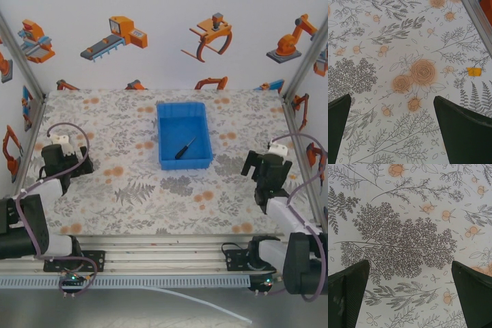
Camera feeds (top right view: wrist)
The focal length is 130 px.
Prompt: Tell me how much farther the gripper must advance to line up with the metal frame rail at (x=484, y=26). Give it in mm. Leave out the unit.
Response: 154

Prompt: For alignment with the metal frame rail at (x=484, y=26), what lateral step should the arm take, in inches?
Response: 6.6 to the right

